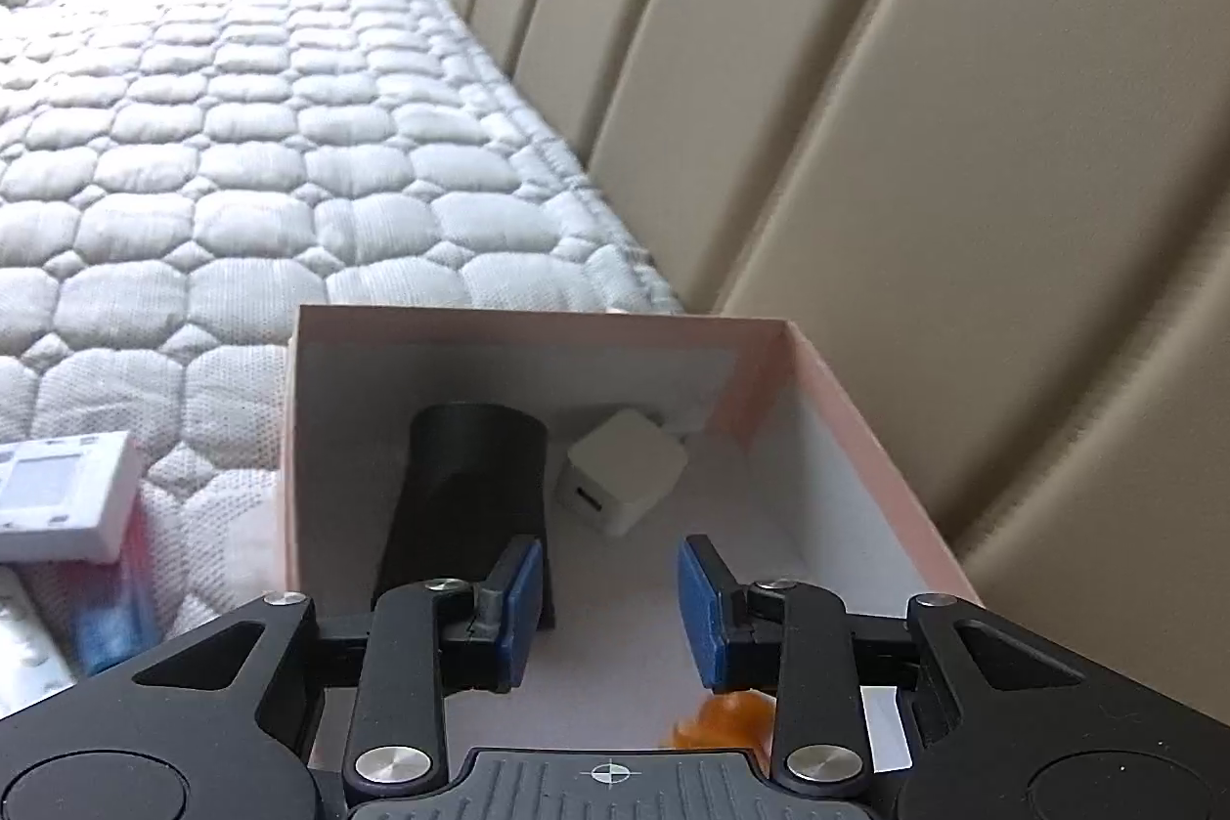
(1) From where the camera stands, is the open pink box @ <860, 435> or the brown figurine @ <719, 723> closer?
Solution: Of the open pink box @ <860, 435> and the brown figurine @ <719, 723>, the one in front from the camera's view is the brown figurine.
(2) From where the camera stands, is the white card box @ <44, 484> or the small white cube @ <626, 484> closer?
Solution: Of the white card box @ <44, 484> and the small white cube @ <626, 484>, the one in front from the camera's view is the white card box.
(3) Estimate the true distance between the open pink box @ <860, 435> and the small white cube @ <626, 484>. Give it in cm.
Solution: The 3D distance between the open pink box @ <860, 435> and the small white cube @ <626, 484> comes to 9.1 centimeters.
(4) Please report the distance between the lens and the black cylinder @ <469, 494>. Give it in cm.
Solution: The camera is separated from the black cylinder @ <469, 494> by 23.0 centimeters.
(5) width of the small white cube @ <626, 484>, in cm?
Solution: The estimated width of the small white cube @ <626, 484> is 5.1 centimeters.
